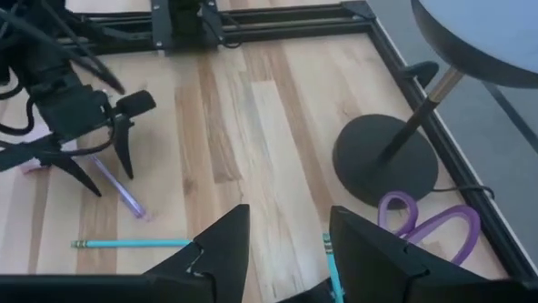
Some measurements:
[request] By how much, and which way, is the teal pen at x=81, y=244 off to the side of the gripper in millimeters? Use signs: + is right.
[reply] -234
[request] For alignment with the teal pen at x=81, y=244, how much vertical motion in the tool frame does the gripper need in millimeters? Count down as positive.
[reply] 161
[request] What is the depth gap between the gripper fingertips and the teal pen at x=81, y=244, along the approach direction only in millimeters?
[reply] 206
